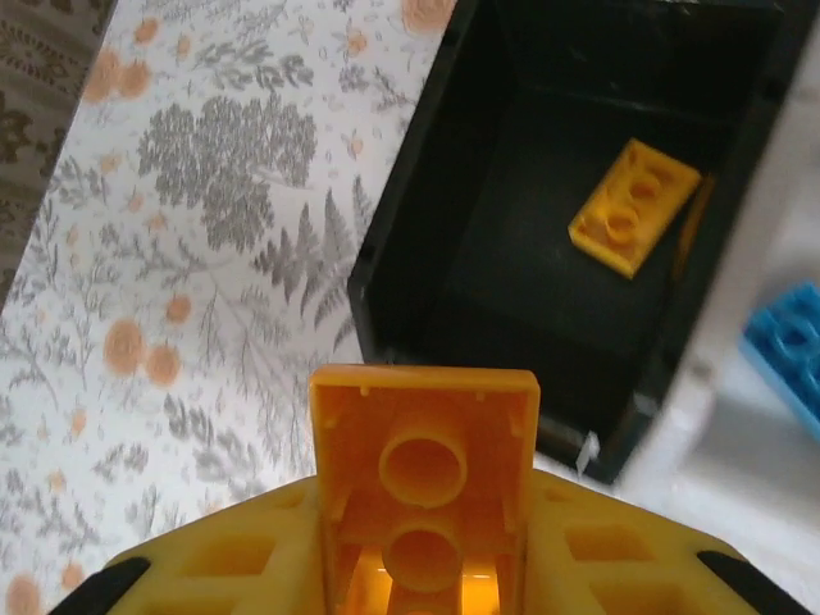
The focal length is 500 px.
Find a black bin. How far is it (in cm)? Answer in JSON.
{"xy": [470, 276], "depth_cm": 25.9}
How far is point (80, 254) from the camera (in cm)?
37.9
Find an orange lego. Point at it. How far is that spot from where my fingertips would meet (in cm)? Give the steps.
Where the fingertips would meet: pixel (420, 497), depth: about 9.3 cm
Orange lego: pixel (647, 186), depth: about 21.4 cm
Ahead = object depth - fingertip depth = 21.4 - 9.3 = 12.1 cm
Right of the fingertips: about 10.0 cm
Down from the fingertips: about -8.8 cm
Distance = sqrt(ahead^2 + right^2 + down^2) = sqrt(12.1^2 + 10.0^2 + (-8.8)^2) = 18.0 cm
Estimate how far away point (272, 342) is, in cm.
30.5
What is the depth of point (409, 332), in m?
0.246
